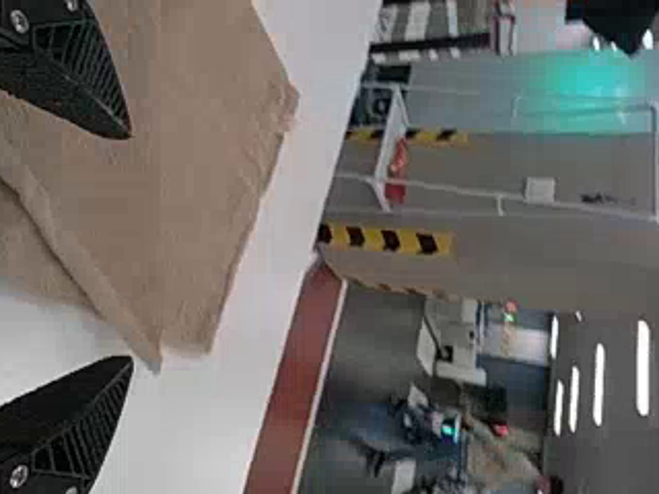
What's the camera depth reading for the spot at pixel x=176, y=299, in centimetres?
Roughly 38.3cm.
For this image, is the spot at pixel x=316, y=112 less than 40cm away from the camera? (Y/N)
N
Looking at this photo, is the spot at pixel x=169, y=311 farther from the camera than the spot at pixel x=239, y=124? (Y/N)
N
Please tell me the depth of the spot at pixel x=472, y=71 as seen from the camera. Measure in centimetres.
About 264.0cm.
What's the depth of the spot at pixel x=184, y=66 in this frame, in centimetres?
I'd say 36.2cm.
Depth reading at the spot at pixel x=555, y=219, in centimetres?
210.6cm, roughly.
